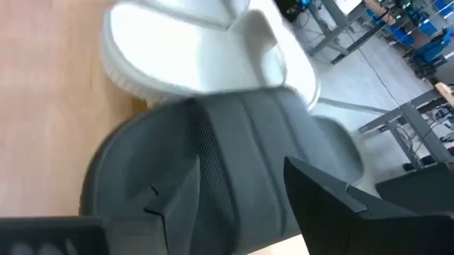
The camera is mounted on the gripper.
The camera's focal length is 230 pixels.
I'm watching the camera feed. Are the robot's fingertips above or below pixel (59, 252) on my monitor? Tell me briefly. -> The robot's fingertips appear above pixel (59, 252) in the photo.
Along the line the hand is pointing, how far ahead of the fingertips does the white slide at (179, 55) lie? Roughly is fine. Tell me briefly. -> 3 in or so.
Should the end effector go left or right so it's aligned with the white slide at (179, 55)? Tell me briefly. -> Should be left.
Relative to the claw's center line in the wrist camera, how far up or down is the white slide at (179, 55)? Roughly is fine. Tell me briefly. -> 2 in up.
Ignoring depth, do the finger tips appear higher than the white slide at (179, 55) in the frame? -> No.
